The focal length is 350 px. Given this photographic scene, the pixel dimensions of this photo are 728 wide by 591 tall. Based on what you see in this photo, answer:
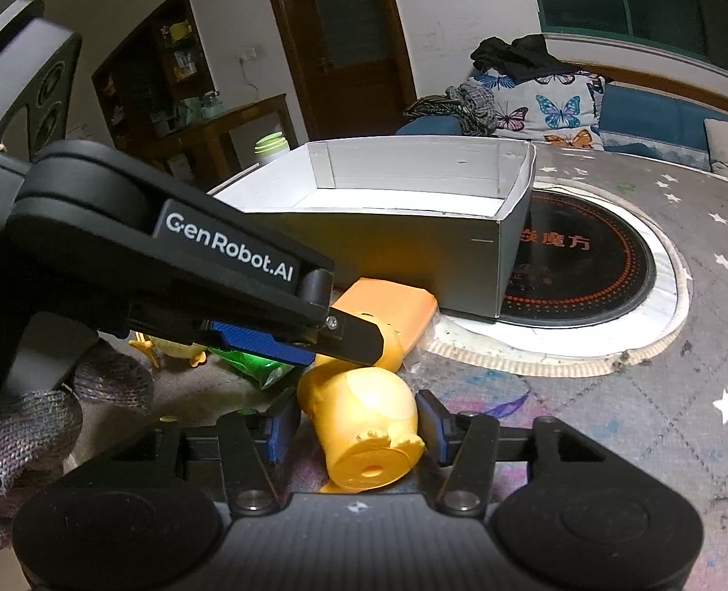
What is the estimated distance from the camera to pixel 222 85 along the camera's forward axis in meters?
2.388

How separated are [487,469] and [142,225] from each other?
8.8 centimetres

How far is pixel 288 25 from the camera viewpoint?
1.857 meters

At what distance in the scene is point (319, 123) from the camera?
2381 mm

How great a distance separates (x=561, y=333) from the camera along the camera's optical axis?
201 millimetres

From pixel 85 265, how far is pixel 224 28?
9.962 feet

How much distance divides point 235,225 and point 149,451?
6.0 centimetres

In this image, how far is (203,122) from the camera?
1.889 m

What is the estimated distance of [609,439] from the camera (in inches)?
5.29

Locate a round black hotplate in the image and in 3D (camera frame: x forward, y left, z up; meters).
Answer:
(580,262), at (0.253, -0.179, 0.029)

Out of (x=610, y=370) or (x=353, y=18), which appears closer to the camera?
(x=610, y=370)

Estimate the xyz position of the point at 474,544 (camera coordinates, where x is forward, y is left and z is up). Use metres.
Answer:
(0.043, -0.017, -0.038)

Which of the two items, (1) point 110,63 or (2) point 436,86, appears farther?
(1) point 110,63

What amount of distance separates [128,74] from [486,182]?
4.522 metres

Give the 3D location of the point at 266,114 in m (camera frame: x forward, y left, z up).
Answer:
(2.154, 0.664, 1.255)

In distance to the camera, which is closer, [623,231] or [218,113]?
[623,231]

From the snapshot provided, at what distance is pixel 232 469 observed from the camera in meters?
0.064

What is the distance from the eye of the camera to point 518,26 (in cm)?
133.9
